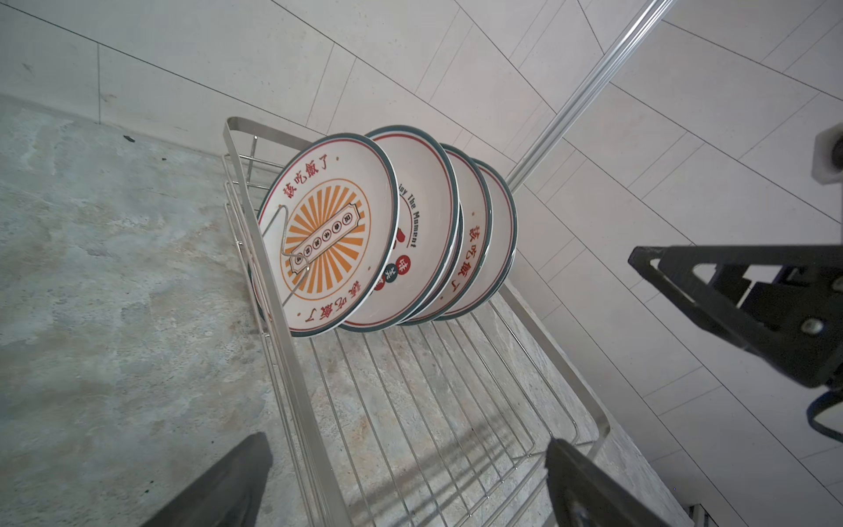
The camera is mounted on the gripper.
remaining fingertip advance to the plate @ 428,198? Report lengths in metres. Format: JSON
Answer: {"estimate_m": 0.210}
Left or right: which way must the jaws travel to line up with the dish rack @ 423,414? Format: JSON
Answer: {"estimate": "right"}
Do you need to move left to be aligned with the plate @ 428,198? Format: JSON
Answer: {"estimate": false}
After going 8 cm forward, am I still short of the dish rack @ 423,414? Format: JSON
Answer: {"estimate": true}
